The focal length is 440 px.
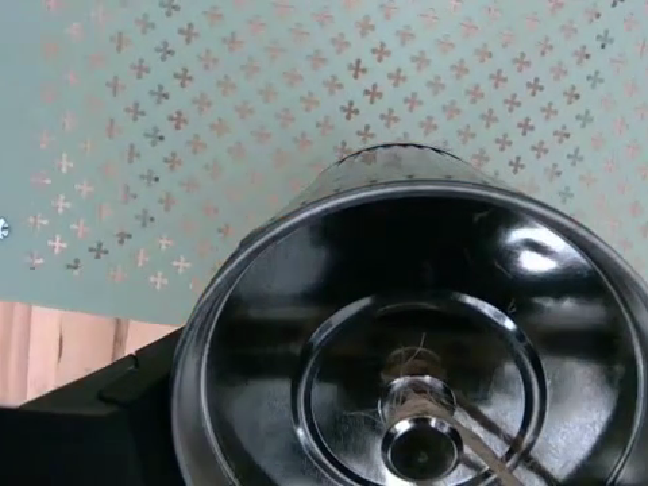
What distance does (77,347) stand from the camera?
34.6cm

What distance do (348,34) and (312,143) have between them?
44 millimetres

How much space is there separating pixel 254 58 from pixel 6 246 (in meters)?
0.120

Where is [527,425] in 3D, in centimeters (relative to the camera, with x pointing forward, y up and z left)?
(7.5, -3.3, -3.7)

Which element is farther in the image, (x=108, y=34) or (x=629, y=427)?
(x=108, y=34)

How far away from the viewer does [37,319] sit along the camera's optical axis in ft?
1.123

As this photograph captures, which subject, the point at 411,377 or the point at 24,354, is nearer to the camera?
the point at 411,377

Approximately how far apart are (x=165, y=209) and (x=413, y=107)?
10.6cm

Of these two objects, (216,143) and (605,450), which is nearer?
(605,450)

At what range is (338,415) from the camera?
3.05 inches

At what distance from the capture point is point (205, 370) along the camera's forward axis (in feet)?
0.260

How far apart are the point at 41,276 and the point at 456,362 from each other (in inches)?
6.76

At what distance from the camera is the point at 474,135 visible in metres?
0.172

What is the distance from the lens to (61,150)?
0.174 meters

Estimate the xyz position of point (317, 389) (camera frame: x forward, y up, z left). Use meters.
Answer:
(0.077, -0.026, 0.001)

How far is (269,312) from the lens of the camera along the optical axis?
0.074 metres

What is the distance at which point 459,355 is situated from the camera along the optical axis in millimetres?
73
